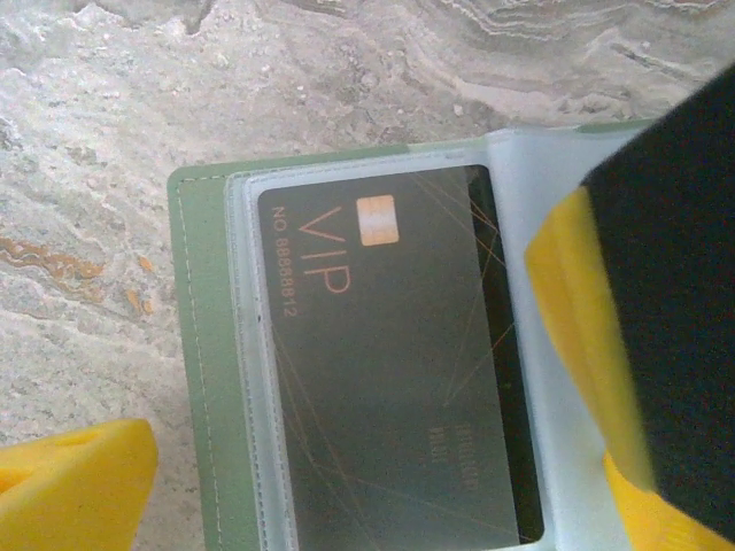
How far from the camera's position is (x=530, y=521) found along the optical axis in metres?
0.098

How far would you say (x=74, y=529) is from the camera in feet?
0.232

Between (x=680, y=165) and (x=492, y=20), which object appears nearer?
(x=680, y=165)

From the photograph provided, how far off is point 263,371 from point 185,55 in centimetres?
8.5

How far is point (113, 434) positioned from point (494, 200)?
0.091 meters

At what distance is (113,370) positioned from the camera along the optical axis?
0.360 feet

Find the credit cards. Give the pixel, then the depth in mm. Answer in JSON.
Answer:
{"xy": [391, 380], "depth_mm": 98}

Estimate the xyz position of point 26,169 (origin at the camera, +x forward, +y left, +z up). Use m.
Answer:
(0.114, 0.089, 0.027)

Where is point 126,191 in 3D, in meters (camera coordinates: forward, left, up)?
(0.114, 0.063, 0.022)

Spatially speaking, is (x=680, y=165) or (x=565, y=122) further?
(x=565, y=122)

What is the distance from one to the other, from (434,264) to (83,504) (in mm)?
78

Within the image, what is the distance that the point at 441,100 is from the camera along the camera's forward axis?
116 millimetres

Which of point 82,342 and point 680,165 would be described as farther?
point 82,342

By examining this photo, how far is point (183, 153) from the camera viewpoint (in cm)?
11.5

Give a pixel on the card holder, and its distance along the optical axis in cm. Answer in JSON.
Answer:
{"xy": [207, 344], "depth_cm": 10.5}

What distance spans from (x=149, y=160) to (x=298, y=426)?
7.6 centimetres

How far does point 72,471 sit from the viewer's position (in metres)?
0.070

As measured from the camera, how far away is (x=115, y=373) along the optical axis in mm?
110

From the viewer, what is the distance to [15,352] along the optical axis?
4.33 inches
